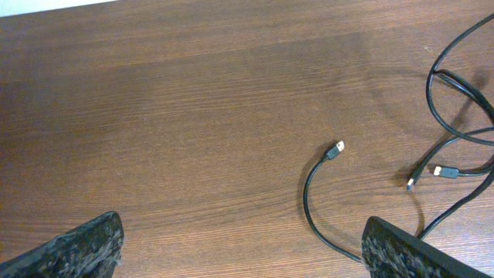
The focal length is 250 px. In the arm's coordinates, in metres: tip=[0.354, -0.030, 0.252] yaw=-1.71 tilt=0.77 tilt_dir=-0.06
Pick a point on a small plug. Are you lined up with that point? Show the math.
Small plug: at (446, 172)
Where the gripper would land if lowered straight down: (260, 223)
Gap right in the image: about 0.256 m
Gap up in the image: about 0.067 m
Image right, in the arm's axes = (cos(yaw), sin(yaw)) = (cos(-1.71), sin(-1.71)) = (-0.139, -0.990)
Image up, in the arm's axes = (-sin(yaw), cos(yaw)) = (0.990, -0.139)
Move = gap right * image right + gap up * image up = 0.256 * (-0.139, -0.990) + 0.067 * (0.990, -0.139) = (0.031, -0.263) m
Goal = tip + move = (0.354, -0.030) + (0.031, -0.263) = (0.385, -0.293) m
Distance to move = sqrt(0.031^2 + (-0.263)^2) = 0.265 m
Lined up (within 0.02 m)? 0.265 >= 0.02, so no
